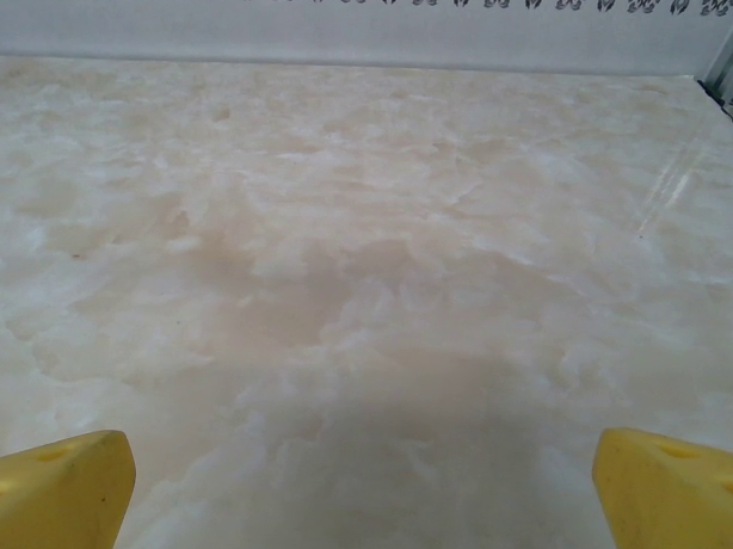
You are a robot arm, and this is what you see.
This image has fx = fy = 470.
[request] Estimate the camera's range to the point at <564, 392>. Round it. Say it as you would aloud.
[reply] Nineteen centimetres.
[request] Need depth of the point at <41, 47> from the camera. Round it. Say it as you would aloud.
[reply] Forty-two centimetres.
[request] Could you estimate how far the point at <229, 216> is from the camera? Round it. Say it as you would aloud.
[reply] Twenty-six centimetres.
